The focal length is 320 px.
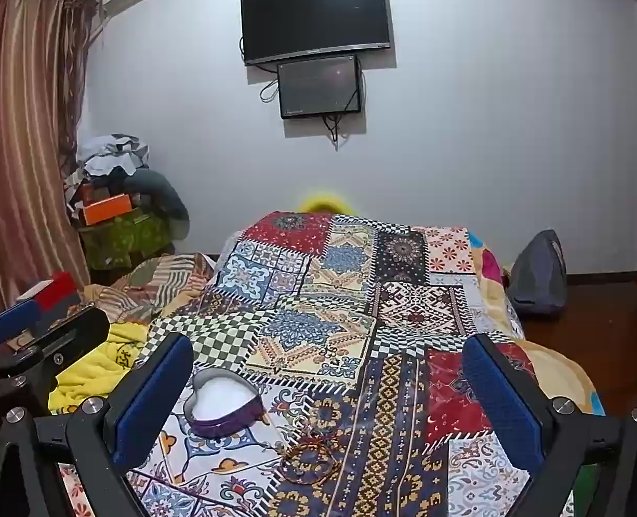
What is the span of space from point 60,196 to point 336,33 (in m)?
1.791

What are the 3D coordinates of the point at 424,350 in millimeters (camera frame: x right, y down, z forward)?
(160, 141, 458)

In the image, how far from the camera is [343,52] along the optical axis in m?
1.273

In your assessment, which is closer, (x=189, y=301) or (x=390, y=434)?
(x=390, y=434)

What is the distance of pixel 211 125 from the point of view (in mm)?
1603

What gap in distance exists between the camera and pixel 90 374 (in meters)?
0.501

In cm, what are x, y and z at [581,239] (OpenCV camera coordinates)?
(150.7, -9.7, 138.2)

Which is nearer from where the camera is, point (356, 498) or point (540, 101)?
point (356, 498)

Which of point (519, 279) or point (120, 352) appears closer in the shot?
point (120, 352)

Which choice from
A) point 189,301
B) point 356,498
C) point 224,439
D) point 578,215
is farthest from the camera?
point 578,215

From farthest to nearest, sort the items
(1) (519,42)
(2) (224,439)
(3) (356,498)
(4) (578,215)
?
(4) (578,215) → (1) (519,42) → (2) (224,439) → (3) (356,498)

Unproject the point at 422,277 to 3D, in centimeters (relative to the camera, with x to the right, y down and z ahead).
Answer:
(26.0, 4.9, 77.5)

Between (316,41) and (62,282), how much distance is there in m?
1.569

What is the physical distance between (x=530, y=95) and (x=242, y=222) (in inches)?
67.71

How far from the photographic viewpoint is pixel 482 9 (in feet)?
3.443

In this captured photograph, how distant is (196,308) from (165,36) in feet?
5.690

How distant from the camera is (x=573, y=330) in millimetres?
1177

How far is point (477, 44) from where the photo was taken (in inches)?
44.98

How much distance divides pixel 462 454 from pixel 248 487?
222 mm

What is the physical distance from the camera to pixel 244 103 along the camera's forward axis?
4.983ft

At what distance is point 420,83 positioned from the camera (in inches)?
51.22

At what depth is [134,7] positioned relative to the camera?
1.357m

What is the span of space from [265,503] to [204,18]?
201.6 cm
